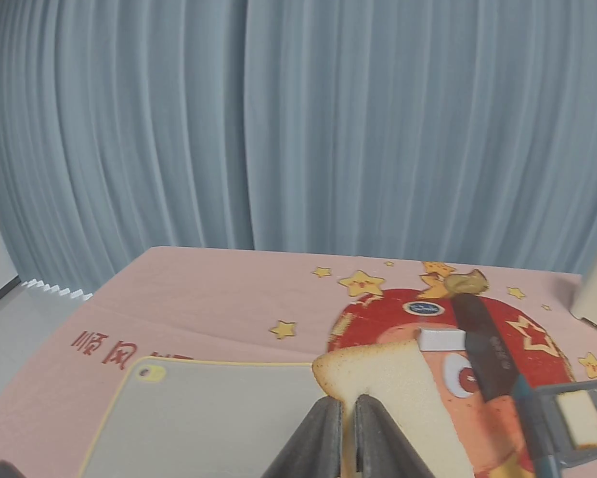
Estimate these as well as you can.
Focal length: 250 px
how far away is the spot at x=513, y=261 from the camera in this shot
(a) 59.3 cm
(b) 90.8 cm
(b)
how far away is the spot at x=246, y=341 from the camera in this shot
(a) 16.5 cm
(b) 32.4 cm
(b)
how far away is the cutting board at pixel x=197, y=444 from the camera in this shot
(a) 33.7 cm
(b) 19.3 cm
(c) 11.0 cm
(b)
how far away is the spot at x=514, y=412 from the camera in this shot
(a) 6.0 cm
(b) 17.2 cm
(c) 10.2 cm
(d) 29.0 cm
(b)
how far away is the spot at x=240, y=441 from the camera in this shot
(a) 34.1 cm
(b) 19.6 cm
(b)
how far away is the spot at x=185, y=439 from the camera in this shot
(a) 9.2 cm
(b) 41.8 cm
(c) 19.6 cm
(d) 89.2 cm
(c)
